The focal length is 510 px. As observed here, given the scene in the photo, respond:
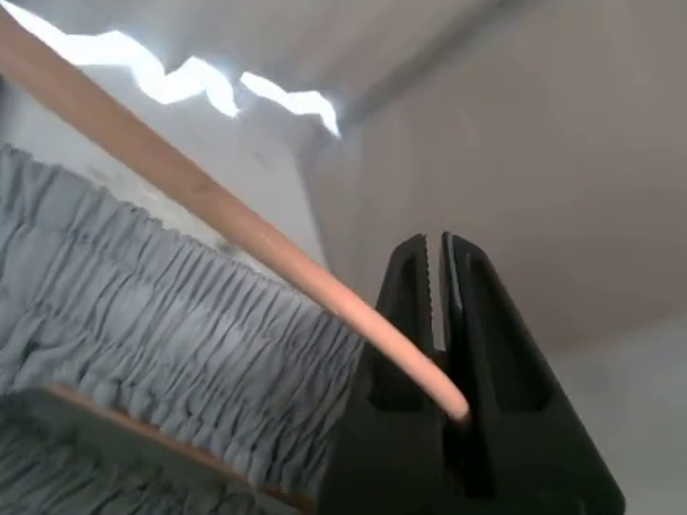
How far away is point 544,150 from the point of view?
1.09 metres

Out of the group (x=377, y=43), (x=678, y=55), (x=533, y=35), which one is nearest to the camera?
(x=678, y=55)

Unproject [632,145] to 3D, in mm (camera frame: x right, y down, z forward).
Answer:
(570, -222, 949)

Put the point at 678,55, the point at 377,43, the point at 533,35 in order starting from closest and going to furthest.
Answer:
the point at 678,55 → the point at 533,35 → the point at 377,43

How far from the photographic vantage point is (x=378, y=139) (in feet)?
4.85

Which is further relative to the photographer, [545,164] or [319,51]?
[319,51]

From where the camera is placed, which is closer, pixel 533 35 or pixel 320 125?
pixel 533 35

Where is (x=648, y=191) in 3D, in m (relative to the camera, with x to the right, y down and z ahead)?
(0.588, -0.129, 0.925)

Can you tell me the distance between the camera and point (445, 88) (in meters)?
1.30

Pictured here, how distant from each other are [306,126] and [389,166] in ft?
1.27

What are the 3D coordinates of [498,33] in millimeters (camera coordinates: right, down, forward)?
(371, -534, 1182)

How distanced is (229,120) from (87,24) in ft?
1.45

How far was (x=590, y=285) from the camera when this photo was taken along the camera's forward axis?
1.00m

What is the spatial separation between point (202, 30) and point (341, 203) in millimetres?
598

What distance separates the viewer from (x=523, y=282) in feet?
3.67

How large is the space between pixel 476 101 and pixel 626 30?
362 mm

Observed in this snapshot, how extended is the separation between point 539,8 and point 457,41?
0.759 feet

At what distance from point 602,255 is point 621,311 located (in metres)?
0.12

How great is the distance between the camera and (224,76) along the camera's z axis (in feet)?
4.83

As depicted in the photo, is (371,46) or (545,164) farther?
(371,46)

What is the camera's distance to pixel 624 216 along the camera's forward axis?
95.6 cm

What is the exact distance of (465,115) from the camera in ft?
4.11

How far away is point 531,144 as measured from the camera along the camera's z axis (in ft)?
3.65
